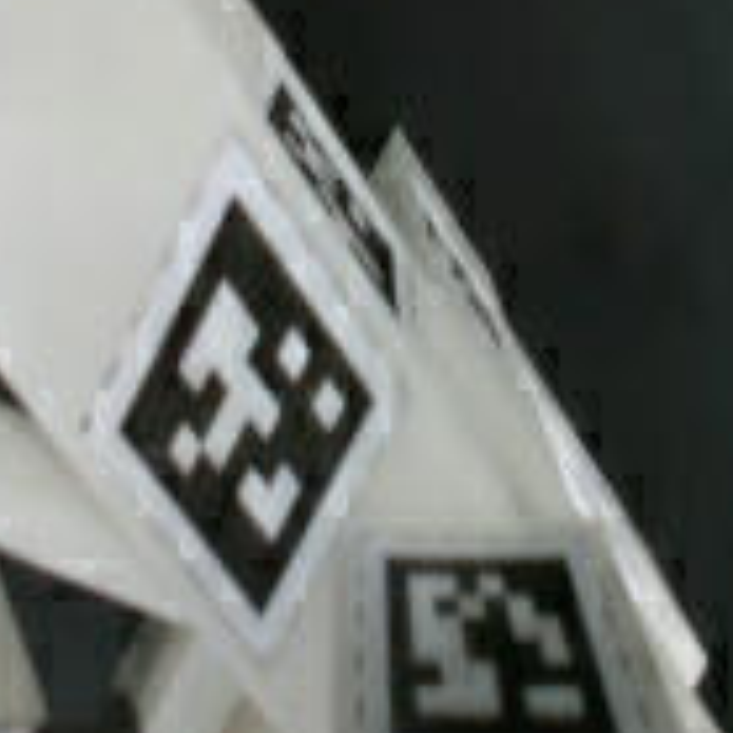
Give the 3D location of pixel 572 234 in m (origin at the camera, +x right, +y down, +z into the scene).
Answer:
(0.048, -0.017, 0.191)

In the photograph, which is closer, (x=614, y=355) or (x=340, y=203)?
(x=340, y=203)

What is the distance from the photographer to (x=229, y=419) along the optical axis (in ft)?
0.315

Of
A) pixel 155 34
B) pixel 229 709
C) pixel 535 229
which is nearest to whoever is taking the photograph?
pixel 155 34

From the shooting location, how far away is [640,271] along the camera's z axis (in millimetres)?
193

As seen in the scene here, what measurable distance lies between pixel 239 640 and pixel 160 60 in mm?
39

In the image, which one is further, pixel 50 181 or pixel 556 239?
pixel 556 239

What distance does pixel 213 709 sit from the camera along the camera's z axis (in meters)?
0.116

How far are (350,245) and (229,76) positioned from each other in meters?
0.017

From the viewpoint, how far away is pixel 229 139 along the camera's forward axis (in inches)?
3.57

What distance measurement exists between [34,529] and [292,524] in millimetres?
34

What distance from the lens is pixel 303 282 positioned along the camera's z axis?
9.3cm

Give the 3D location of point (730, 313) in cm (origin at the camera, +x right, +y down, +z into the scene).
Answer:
(8.7, -0.7, 19.6)

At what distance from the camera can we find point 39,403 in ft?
0.315

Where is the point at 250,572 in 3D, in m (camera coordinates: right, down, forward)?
(-0.014, 0.014, 0.099)

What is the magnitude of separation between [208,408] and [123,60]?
2.3cm

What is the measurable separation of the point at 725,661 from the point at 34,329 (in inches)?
7.15

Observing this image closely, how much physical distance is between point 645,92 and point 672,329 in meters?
0.033

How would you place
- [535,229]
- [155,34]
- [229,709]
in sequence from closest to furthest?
[155,34]
[229,709]
[535,229]

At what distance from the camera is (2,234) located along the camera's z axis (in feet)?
0.303

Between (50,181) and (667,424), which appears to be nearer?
(50,181)

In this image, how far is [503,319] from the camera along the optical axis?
193mm

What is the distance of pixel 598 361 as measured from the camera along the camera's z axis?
197 millimetres
